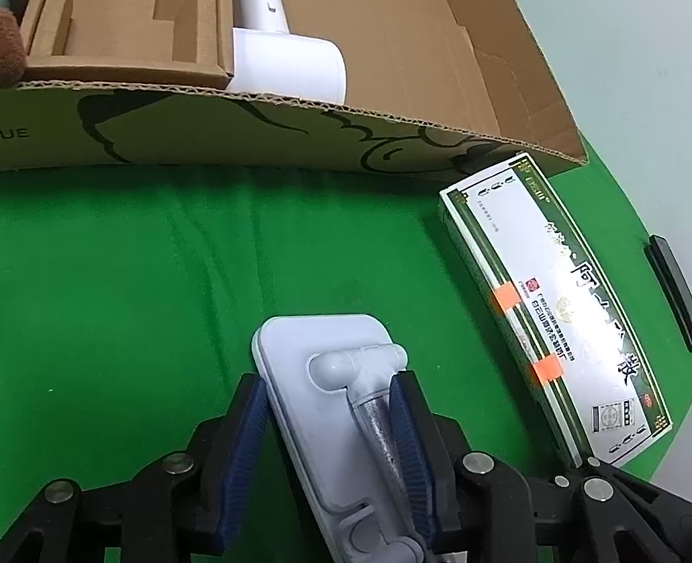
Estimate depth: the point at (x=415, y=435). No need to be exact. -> 0.09 meters
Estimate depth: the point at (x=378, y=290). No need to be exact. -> 0.20 meters
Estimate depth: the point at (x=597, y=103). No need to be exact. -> 0.57 meters
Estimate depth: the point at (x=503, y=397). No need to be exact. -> 0.20 meters
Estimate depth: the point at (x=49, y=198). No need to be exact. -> 0.14 meters
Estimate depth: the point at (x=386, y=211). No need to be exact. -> 0.22 meters
